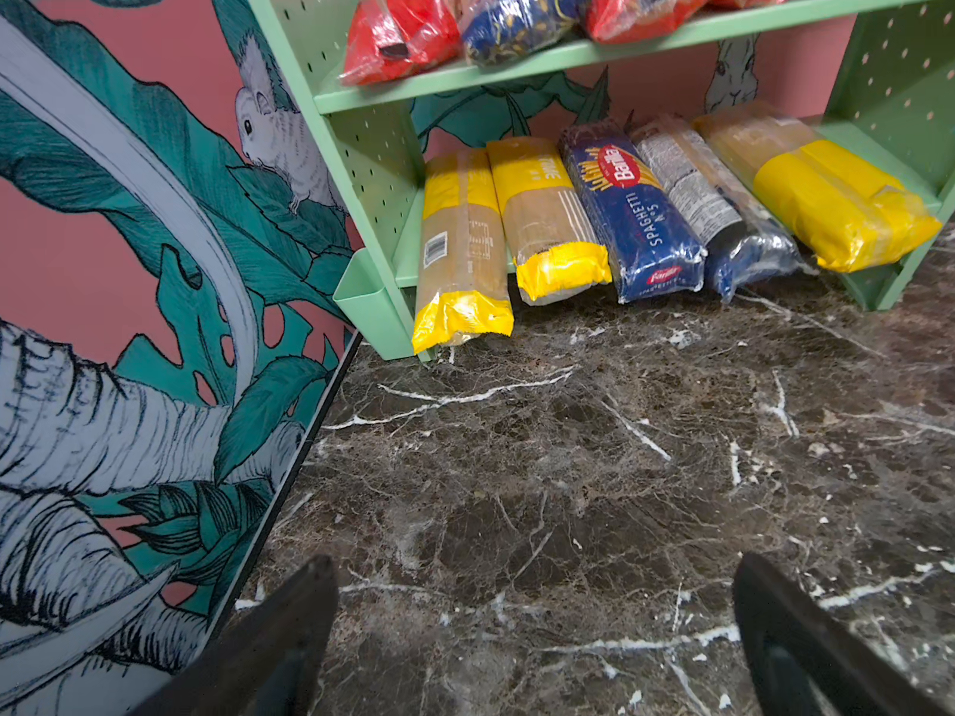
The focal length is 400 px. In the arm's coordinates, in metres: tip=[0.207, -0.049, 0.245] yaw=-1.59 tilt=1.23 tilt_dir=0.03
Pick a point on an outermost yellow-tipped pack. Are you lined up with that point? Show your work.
Outermost yellow-tipped pack: pixel (460, 248)
Going straight down, the gripper lands at: (577, 696)
Offset right in the image ≈ -0.068 m
Offset up in the image ≈ 0.267 m
Image right, in the arm's axes = (cos(yaw), sin(yaw)) = (cos(-1.59), sin(-1.59)) = (-0.019, -1.000)
Image up, in the arm's axes = (-sin(yaw), cos(yaw)) = (1.000, -0.019)
Move = offset right × image right + offset up × image up = -0.068 × (-0.019, -1.000) + 0.267 × (1.000, -0.019) = (0.268, 0.063) m
New position = tip + move = (0.207, -0.049) + (0.268, 0.063) = (0.475, 0.014) m
Distance to move = √(0.268² + 0.063²) = 0.275 m
Lined up (within 0.02 m)? 0.275 ≥ 0.02, so no
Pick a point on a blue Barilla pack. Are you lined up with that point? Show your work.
Blue Barilla pack: pixel (630, 210)
Going straight down, the gripper lands at: (577, 696)
Offset right in the image ≈ 0.076 m
Offset up in the image ≈ 0.271 m
Image right, in the arm's axes = (cos(yaw), sin(yaw)) = (cos(-1.59), sin(-1.59)) = (-0.019, -1.000)
Image up, in the arm's axes = (-sin(yaw), cos(yaw)) = (1.000, -0.019)
Move = offset right × image right + offset up × image up = 0.076 × (-0.019, -1.000) + 0.271 × (1.000, -0.019) = (0.270, -0.081) m
New position = tip + move = (0.207, -0.049) + (0.270, -0.081) = (0.477, -0.130) m
Distance to move = √(0.270² + (-0.081)²) = 0.282 m
Lined up (within 0.02 m)? 0.282 ≥ 0.02, so no
